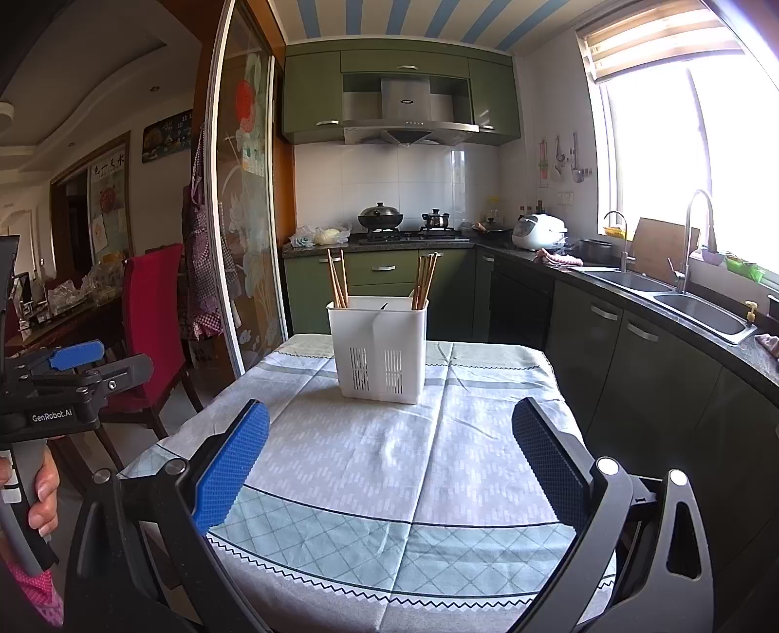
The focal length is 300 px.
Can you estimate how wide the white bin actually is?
About 13.9 cm.
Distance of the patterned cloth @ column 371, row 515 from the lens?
About 27.1 cm.
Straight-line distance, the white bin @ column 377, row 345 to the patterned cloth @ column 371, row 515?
About 23.6 cm.
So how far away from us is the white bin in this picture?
About 43.4 cm.
